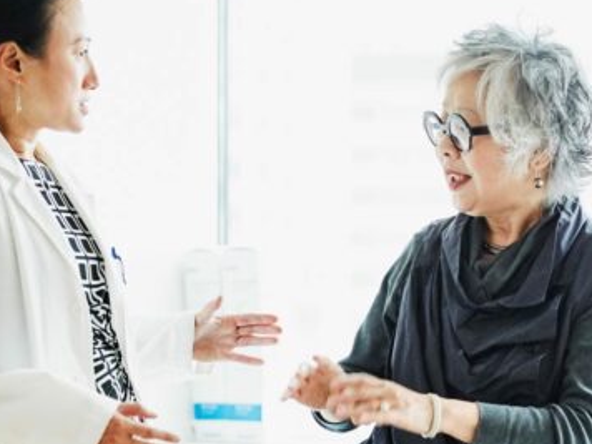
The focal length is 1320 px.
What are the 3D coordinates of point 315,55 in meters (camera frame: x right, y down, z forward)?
(0.07, -0.57, 4.54)

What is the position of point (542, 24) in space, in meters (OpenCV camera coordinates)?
(0.42, -0.33, 2.22)

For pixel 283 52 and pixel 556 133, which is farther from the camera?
pixel 283 52

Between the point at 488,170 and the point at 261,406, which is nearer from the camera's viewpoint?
the point at 488,170

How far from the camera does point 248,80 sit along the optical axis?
4.63 metres

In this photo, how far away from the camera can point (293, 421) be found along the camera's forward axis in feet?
14.7

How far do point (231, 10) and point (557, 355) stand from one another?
9.16 ft

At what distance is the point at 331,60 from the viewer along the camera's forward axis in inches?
178

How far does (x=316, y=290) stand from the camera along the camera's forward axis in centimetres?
455

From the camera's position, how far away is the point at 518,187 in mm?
2170

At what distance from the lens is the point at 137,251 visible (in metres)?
4.01

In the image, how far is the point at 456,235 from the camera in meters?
2.22

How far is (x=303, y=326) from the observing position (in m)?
4.55

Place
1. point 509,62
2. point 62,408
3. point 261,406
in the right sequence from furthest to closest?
point 261,406, point 509,62, point 62,408

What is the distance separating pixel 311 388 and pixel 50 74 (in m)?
0.60

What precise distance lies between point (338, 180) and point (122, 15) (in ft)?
3.27

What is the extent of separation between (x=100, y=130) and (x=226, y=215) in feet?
3.04

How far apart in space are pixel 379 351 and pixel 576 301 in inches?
15.0

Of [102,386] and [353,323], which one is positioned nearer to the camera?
[102,386]

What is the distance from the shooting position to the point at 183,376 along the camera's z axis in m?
2.26

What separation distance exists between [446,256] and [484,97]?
0.90 ft

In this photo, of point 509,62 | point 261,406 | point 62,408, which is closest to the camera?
point 62,408

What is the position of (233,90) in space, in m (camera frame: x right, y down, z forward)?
(-0.22, -0.46, 4.63)
